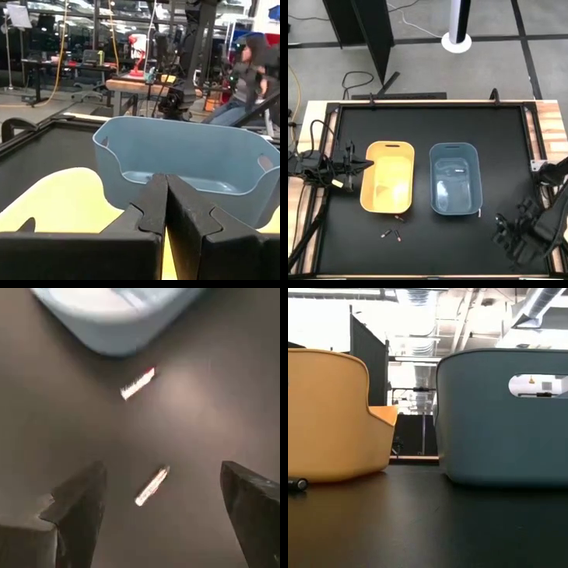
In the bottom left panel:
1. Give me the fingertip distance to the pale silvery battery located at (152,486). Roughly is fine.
It measures 15 centimeters.
